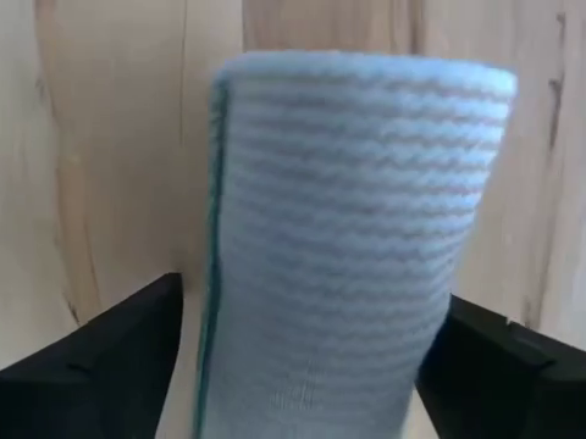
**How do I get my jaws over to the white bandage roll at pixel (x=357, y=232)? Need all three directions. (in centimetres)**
Right: 0.6 cm, up: 3.1 cm, back: 3.5 cm.

